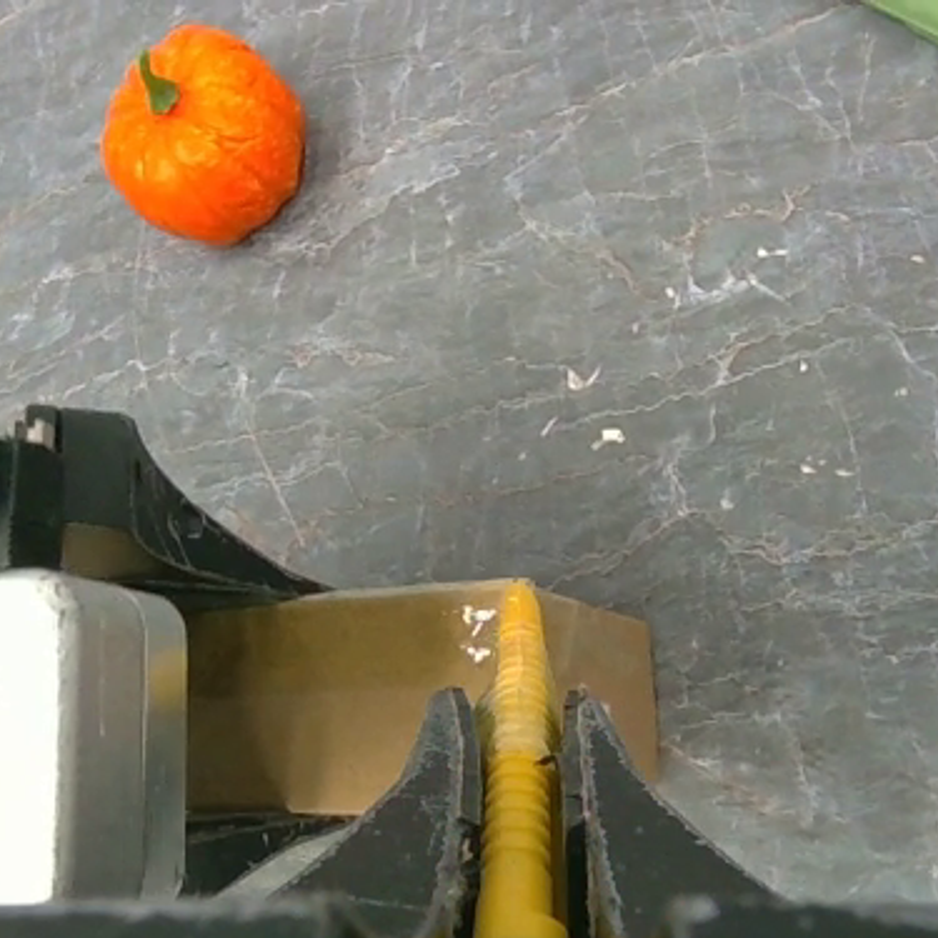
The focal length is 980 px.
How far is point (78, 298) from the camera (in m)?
0.438
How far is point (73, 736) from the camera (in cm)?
10.6
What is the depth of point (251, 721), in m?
0.233
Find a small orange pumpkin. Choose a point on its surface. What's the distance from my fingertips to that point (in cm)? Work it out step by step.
Where the fingertips would meet: at (526, 721), depth ≈ 14.9 cm
Small orange pumpkin: at (203, 138), depth ≈ 35.5 cm
Forward = object depth − fingertip depth = 35.5 − 14.9 = 20.6 cm
Right of the fingertips ≈ -12.1 cm
Down from the fingertips ≈ -18.8 cm
Straight-line distance = √(forward² + right² + down²) = √(20.6² + (-12.1)² + (-18.8)²) = 30.4 cm
